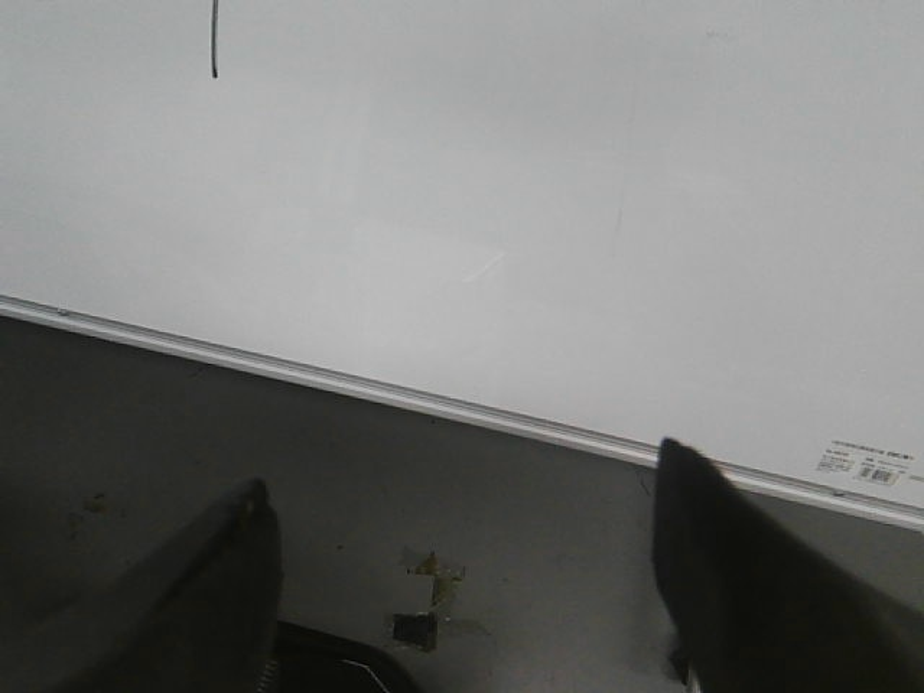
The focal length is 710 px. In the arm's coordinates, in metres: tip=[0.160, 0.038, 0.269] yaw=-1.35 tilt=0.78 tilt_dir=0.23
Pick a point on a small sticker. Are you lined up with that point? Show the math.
Small sticker: at (866, 465)
Where the gripper would land if it went straight down: (483, 638)
Gap right in the image ≈ 0.232 m
Gap up in the image ≈ 0.081 m
Image right, in the arm's axes = (cos(yaw), sin(yaw)) = (cos(-1.35), sin(-1.35)) = (0.219, -0.976)
Image up, in the arm's axes = (-sin(yaw), cos(yaw)) = (0.976, 0.219)
Move = gap right * image right + gap up * image up = 0.232 * (0.219, -0.976) + 0.081 * (0.976, 0.219) = (0.130, -0.209) m
Target = tip + move = (0.160, 0.038) + (0.130, -0.209) = (0.290, -0.171) m
Length of the move = sqrt(0.130^2 + (-0.209)^2) = 0.246 m
Lined up (within 0.02 m)? 0.246 >= 0.02, so no
